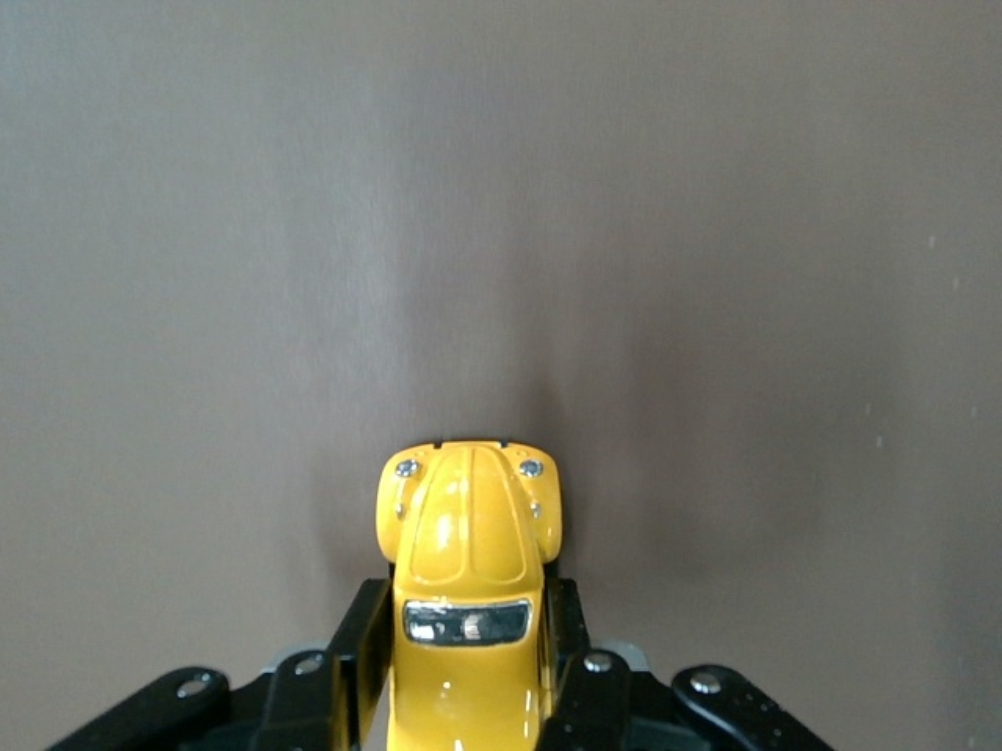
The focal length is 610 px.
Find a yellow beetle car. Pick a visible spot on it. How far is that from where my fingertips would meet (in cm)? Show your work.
Where the fingertips would meet: pixel (467, 611), depth ~ 16.4 cm
Yellow beetle car: pixel (467, 509), depth ~ 14.5 cm
Forward = object depth - fingertip depth = 14.5 - 16.4 = -1.9 cm
Right of the fingertips ~ 0.1 cm
Down from the fingertips ~ -3.2 cm
Distance = sqrt(forward**2 + right**2 + down**2) = sqrt((-1.9)**2 + 0.1**2 + (-3.2)**2) = 3.7 cm
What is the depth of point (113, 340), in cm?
16.3
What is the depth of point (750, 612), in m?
0.169
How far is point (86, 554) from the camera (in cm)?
16.8
